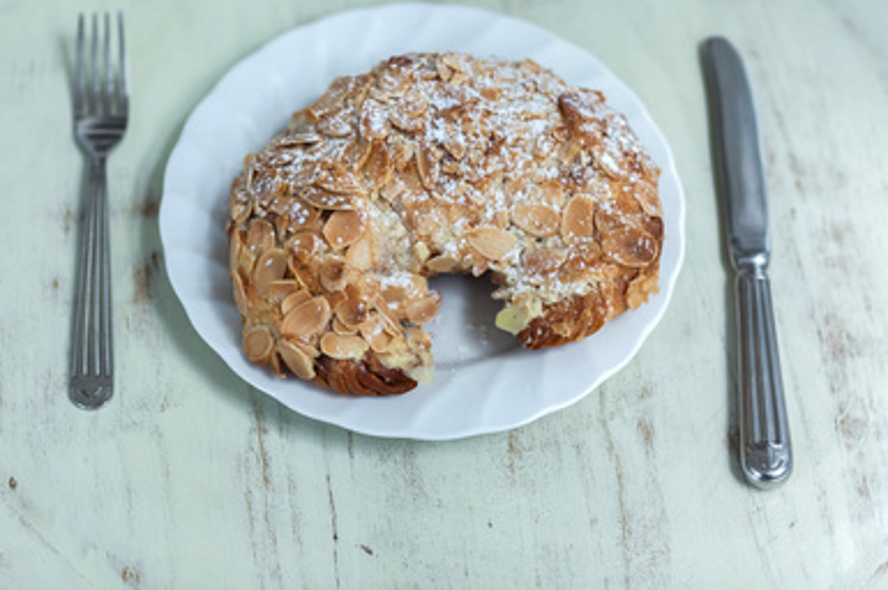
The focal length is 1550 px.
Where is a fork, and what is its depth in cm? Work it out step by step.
Location: (93, 238)
Endpoints: (88, 404), (102, 17)
Span in the image = sqrt((102 - 88)**2 + (404 - 17)**2) = 387 px
Actual span ~ 16.6 cm
Depth = focal length * actual span / span in the image = 1550 * 16.6 / 387 = 66.5 cm
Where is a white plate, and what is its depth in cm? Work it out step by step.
Location: (469, 309)
Endpoints: (211, 93), (612, 374)
Span in the image = sqrt((612 - 211)**2 + (374 - 93)**2) = 490 px
Actual span ~ 19.6 cm
Depth = focal length * actual span / span in the image = 1550 * 19.6 / 490 = 62.0 cm
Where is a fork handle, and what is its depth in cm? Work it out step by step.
Location: (93, 300)
Endpoints: (91, 406), (98, 157)
Span in the image = sqrt((98 - 91)**2 + (406 - 157)**2) = 249 px
Actual span ~ 9.9 cm
Depth = focal length * actual span / span in the image = 1550 * 9.9 / 249 = 61.6 cm
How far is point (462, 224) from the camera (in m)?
0.587
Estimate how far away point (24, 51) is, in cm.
69.1
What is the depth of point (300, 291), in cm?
57.9
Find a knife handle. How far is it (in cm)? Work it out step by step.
Location: (759, 381)
Endpoints: (750, 256), (769, 487)
Span in the image = sqrt((769 - 750)**2 + (487 - 256)**2) = 232 px
Actual span ~ 9.0 cm
Depth = focal length * actual span / span in the image = 1550 * 9.0 / 232 = 60.1 cm
